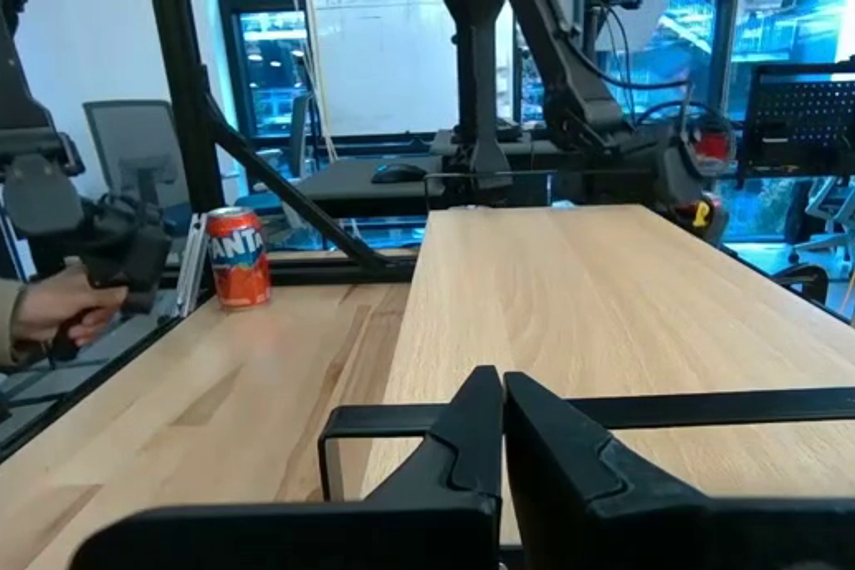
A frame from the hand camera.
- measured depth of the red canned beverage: 67.3 centimeters
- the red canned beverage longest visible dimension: 12.8 centimeters
